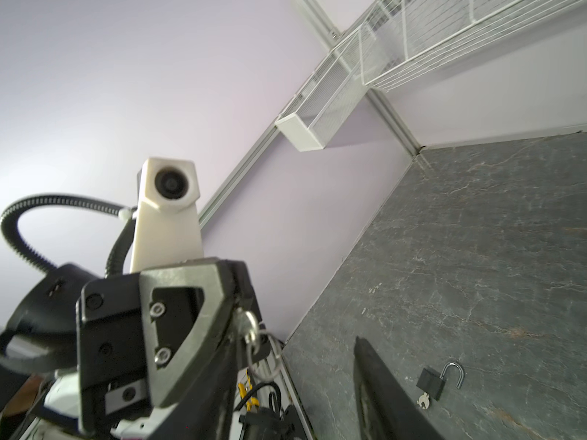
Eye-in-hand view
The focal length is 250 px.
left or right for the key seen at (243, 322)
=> Left.
